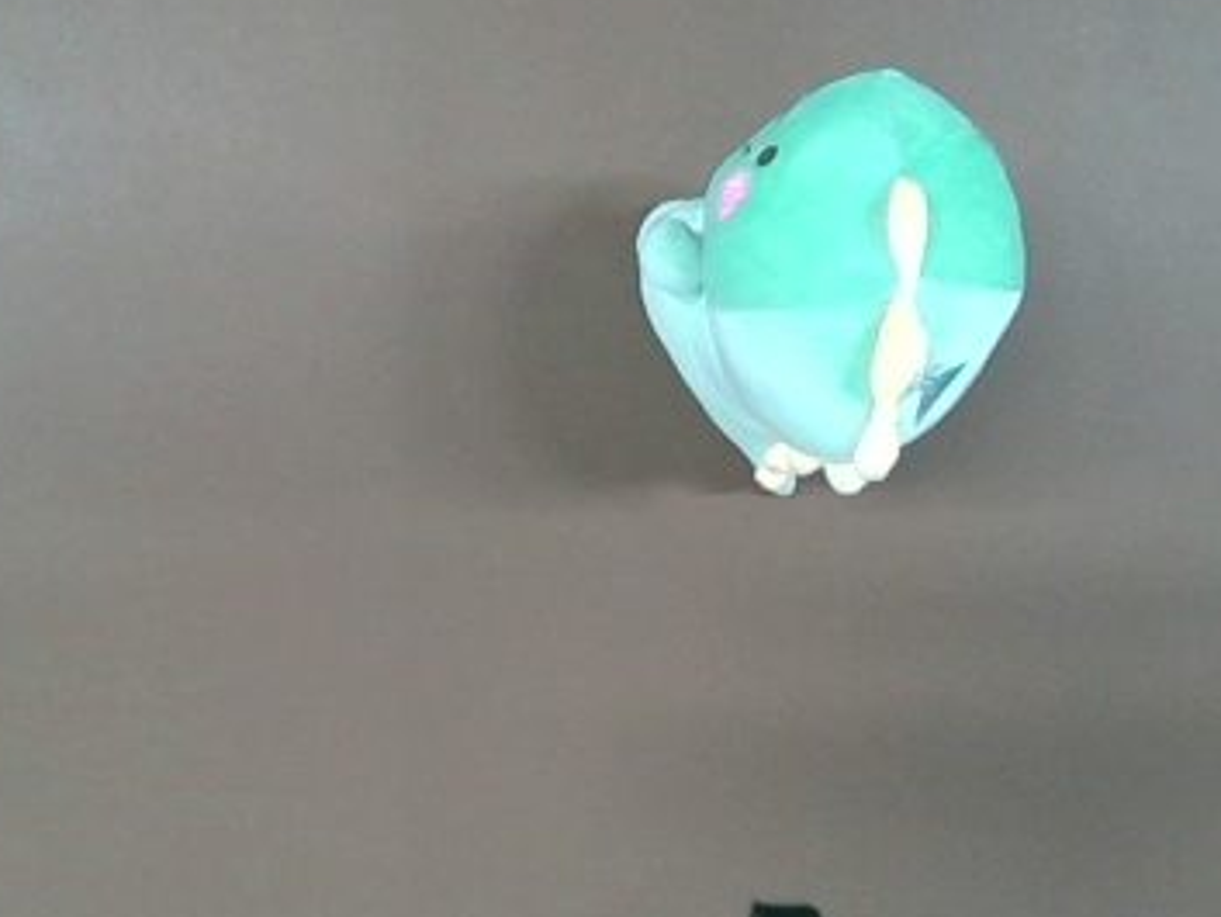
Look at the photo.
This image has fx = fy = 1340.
Question: Is the breadth of the green plush dinosaur smaller than 16 centimetres? Answer yes or no.
Answer: Yes.

